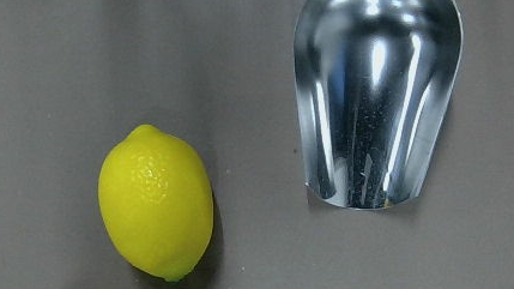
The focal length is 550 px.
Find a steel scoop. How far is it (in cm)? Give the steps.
Location: (378, 91)
Edge pixels: (294, 54), (460, 54)
Size in the image = 460 - 294 = 166 px
Actual size ~ 9.6 cm
Depth = focal length * actual size / size in the image = 550 * 9.6 / 166 = 31.8 cm
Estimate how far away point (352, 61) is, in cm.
32.6
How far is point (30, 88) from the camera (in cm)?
37.1
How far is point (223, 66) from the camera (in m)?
0.365
